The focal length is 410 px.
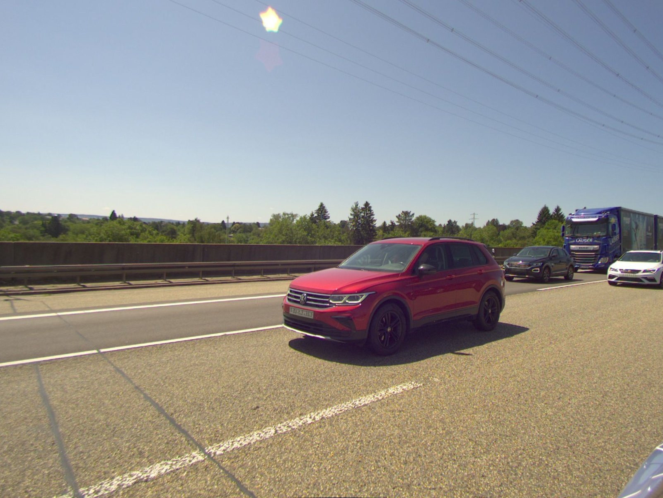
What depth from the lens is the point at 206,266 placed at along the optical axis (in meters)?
15.7

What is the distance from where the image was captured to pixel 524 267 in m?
17.0

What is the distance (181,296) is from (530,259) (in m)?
13.7

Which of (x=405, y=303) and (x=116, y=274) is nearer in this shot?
(x=405, y=303)

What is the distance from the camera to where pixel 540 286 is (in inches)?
592

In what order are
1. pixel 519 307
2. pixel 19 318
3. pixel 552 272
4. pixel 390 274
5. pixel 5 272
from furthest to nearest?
1. pixel 552 272
2. pixel 5 272
3. pixel 519 307
4. pixel 19 318
5. pixel 390 274

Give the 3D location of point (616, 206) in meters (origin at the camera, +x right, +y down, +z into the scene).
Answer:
(17.14, -2.46, 24.37)

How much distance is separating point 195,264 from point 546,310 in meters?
11.6

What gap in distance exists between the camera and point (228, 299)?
11.0 meters

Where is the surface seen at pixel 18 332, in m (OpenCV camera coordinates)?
(-5.18, 1.32, 6.92)

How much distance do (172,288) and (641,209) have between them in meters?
29.1

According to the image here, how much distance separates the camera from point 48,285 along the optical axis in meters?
12.8

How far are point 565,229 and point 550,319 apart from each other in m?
19.9

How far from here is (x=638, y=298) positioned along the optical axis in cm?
1206

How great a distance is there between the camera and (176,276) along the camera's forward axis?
1603cm

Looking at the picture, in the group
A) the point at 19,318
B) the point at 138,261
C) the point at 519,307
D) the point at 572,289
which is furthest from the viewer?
the point at 138,261

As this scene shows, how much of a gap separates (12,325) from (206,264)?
8.18m

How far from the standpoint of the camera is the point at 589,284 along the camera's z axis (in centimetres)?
1611

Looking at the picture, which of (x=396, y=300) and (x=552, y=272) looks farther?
(x=552, y=272)

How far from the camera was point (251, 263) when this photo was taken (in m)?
16.8

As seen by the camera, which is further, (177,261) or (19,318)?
(177,261)

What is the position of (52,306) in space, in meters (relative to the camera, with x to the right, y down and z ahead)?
(-6.47, 1.29, 9.69)

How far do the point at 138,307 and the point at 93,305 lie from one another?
4.13 ft
